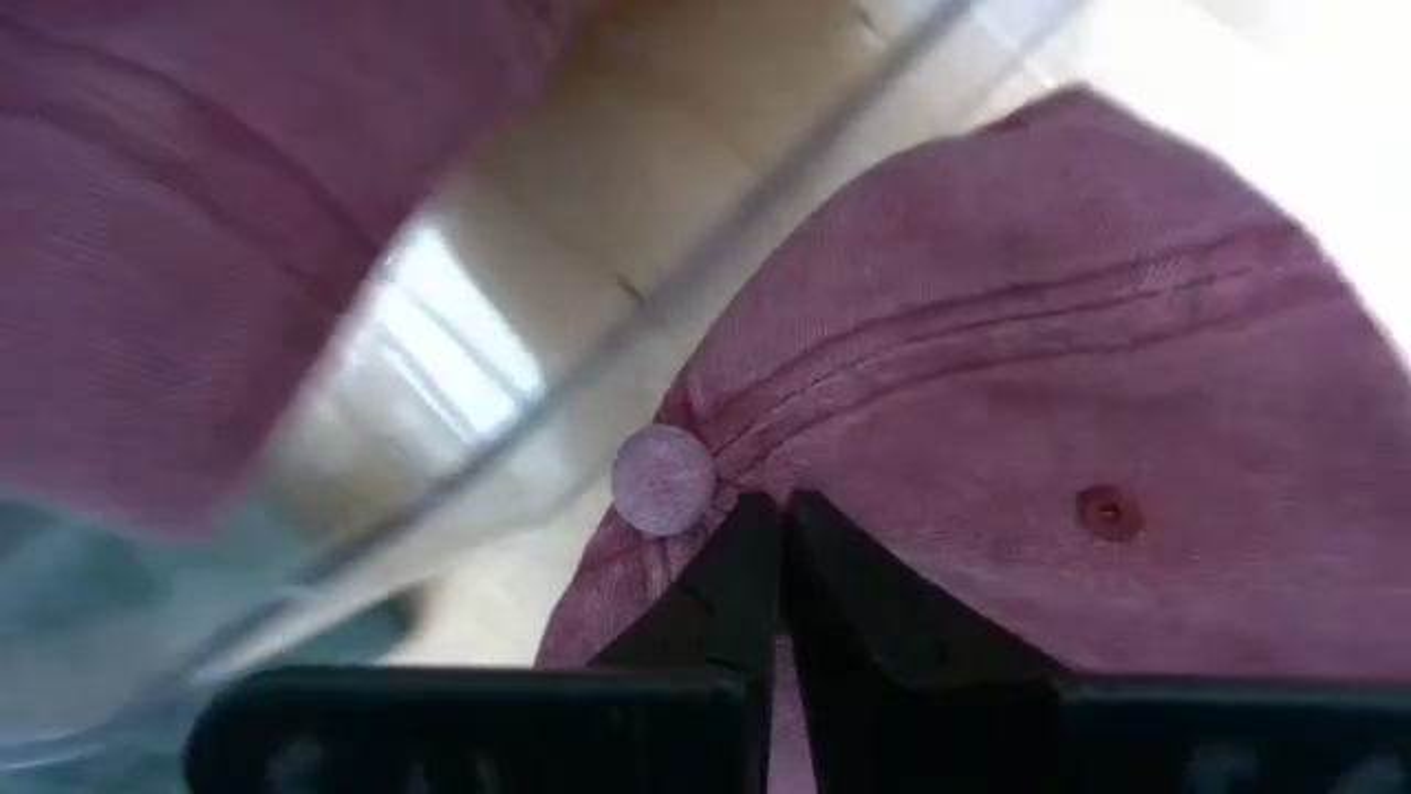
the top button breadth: 1.6 cm.
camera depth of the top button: 10.6 cm.
